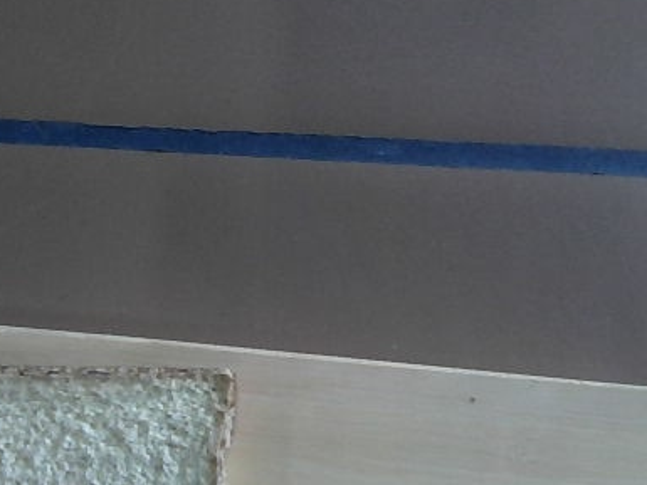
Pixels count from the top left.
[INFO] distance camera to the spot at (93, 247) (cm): 31.2
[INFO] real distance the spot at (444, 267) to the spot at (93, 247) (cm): 14.0
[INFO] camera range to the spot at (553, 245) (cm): 30.0
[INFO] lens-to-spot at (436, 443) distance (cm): 28.2
